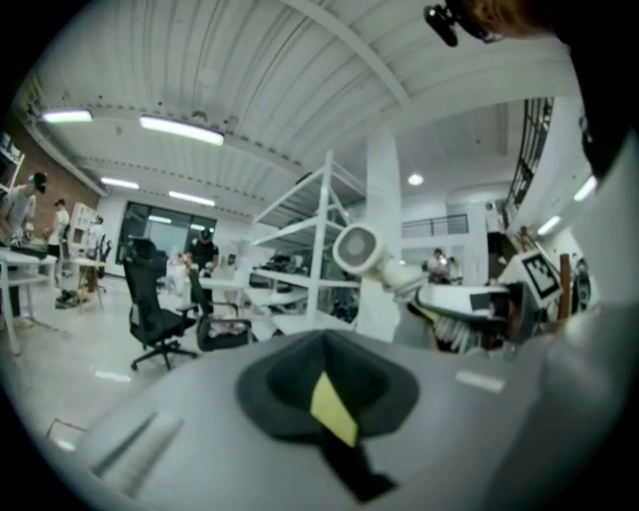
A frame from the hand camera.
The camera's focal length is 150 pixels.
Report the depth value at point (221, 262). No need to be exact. 451cm
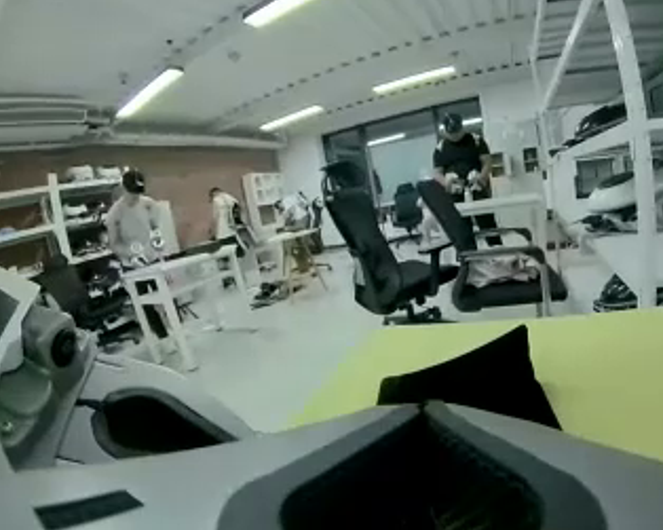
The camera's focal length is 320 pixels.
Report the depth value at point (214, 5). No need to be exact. 243cm
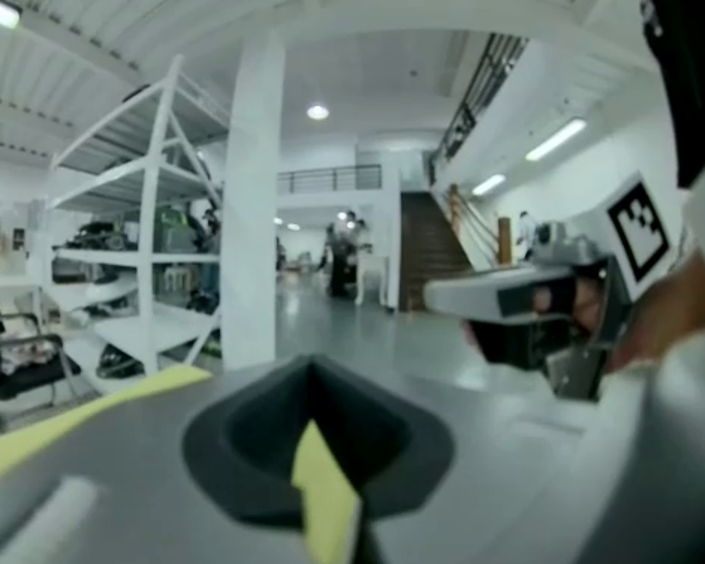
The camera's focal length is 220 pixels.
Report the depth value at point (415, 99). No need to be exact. 550cm
